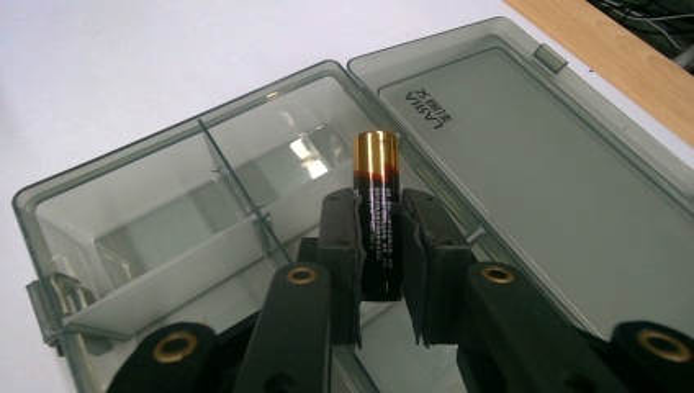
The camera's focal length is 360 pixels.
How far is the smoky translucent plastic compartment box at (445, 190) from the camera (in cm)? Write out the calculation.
Actual size ≈ 30.4 cm
Edges: (24, 230), (685, 168)
Size in the image = √((685 − 24)² + (230 − 168)²) = 664 px
Distance from the camera = focal length × actual size ÷ size in the image = 360 × 30.4 ÷ 664 = 16.5 cm
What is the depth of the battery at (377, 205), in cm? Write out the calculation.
Actual size ≈ 4.5 cm
Edges: (375, 131), (380, 300)
Size in the image = √((380 − 375)² + (300 − 131)²) = 169 px
Distance from the camera = focal length × actual size ÷ size in the image = 360 × 4.5 ÷ 169 = 9.6 cm
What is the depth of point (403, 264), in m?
0.091
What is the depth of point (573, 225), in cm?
17.9
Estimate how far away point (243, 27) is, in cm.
22.2
